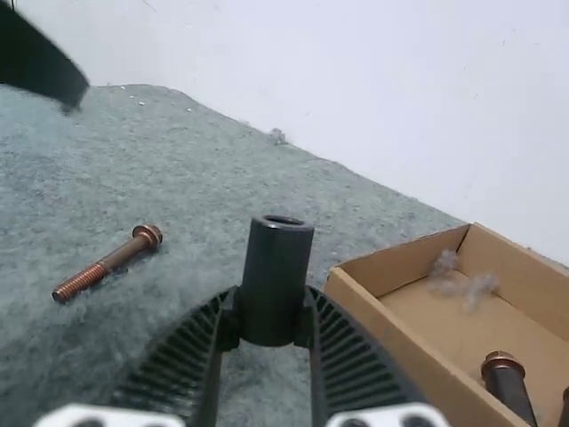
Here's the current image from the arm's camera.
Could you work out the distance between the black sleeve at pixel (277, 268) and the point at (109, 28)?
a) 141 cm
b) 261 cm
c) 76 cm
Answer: c
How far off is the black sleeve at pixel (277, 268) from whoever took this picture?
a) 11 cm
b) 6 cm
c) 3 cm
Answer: a
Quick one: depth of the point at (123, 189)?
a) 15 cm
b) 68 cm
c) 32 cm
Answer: c
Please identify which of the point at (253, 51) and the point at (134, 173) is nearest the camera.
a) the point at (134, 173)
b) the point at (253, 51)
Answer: a
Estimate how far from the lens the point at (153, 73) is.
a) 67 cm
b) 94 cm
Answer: a
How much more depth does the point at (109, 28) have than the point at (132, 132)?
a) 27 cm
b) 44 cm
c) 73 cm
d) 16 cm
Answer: a
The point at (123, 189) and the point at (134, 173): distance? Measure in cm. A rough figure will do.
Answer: 4 cm
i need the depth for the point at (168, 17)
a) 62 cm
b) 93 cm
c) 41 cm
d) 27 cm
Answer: a
